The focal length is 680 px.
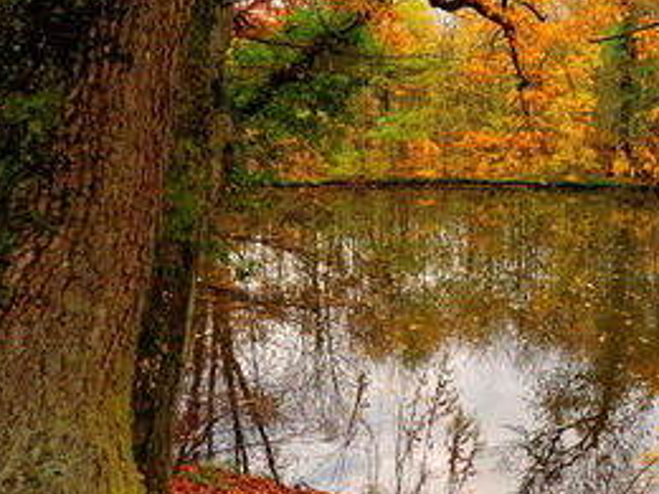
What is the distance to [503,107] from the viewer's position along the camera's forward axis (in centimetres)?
3050

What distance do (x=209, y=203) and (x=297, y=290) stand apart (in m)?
10.0

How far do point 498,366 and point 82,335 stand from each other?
9464mm

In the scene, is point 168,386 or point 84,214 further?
point 168,386

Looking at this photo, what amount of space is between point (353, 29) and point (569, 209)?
19291 mm

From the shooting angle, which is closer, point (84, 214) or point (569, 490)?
point (84, 214)

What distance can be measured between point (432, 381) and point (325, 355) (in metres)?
1.97

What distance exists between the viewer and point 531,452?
8.12 meters

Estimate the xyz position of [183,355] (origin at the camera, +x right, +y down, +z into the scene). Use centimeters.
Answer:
(-53, 42, 292)

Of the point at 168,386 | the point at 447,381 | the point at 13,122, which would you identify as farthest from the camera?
the point at 447,381

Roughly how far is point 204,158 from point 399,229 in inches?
735

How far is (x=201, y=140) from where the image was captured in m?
2.93

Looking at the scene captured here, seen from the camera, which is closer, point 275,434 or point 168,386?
point 168,386

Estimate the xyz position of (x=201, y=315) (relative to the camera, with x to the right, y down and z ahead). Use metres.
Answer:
(-1.37, 0.77, 8.48)

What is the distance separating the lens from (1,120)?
1.80 m

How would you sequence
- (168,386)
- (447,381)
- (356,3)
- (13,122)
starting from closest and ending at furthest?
1. (13,122)
2. (168,386)
3. (356,3)
4. (447,381)

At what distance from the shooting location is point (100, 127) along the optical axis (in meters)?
1.85

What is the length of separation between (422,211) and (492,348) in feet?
46.4

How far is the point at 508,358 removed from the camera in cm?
1086

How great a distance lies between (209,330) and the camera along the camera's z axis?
33.7 ft

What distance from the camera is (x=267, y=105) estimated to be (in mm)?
8874

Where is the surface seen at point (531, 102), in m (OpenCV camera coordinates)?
(1.56, -1.11, 4.92)

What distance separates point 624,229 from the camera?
20.6 meters
